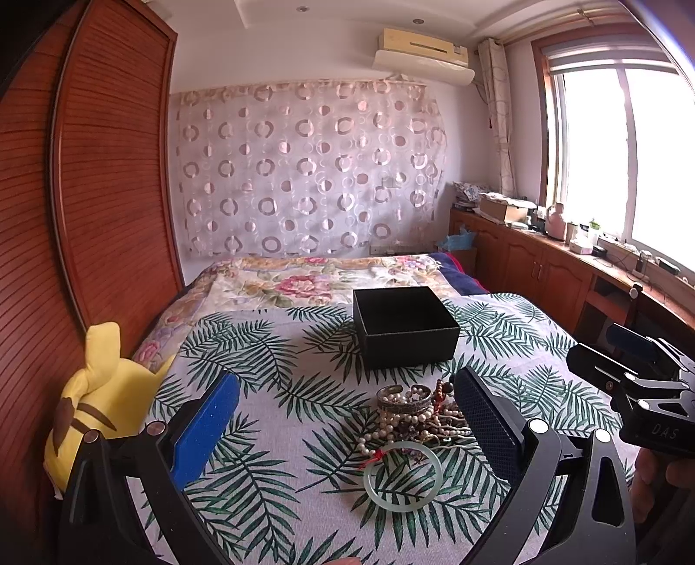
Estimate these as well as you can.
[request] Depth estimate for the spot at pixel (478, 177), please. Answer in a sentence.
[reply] The distance between the lens and the spot at pixel (478, 177) is 210 cm.
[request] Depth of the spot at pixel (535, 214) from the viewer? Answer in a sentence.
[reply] In camera coordinates, the spot at pixel (535, 214) has a depth of 154 cm.
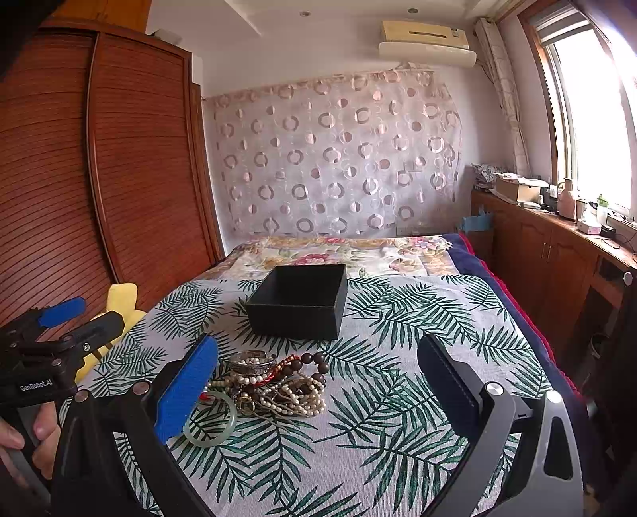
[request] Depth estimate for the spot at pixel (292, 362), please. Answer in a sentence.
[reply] The distance between the lens and the spot at pixel (292, 362) is 26 cm.
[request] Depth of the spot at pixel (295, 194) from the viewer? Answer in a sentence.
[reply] In camera coordinates, the spot at pixel (295, 194) has a depth of 215 cm.
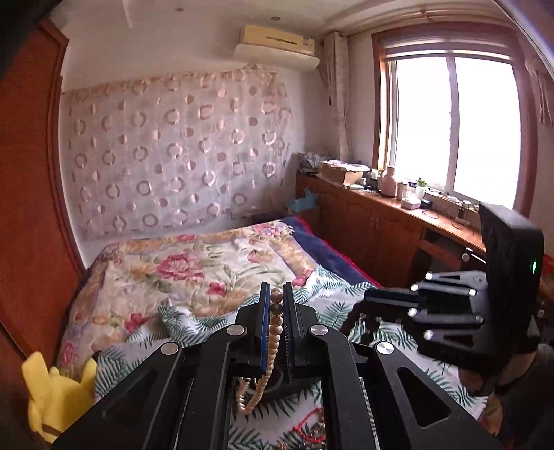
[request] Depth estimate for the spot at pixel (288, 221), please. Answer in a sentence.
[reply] The distance between the lens and the spot at pixel (288, 221) is 158 cm.
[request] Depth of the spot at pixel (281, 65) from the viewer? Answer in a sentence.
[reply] In camera coordinates, the spot at pixel (281, 65) has a depth of 168 cm.
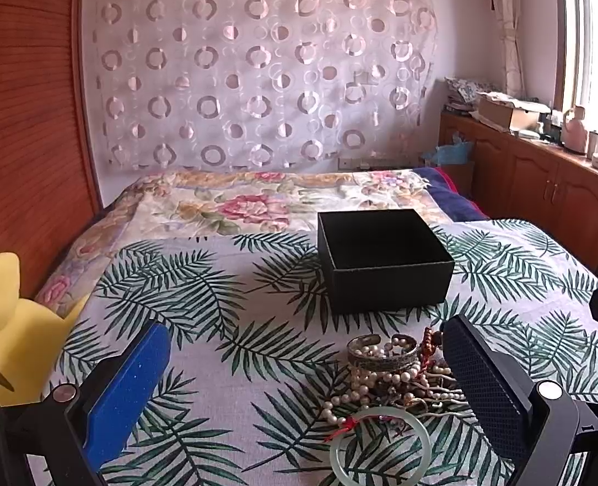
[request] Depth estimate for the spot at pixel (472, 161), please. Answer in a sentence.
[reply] The distance between the lens and the spot at pixel (472, 161) is 183 cm.
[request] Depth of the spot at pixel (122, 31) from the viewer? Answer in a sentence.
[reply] In camera coordinates, the spot at pixel (122, 31) has a depth of 161 cm.
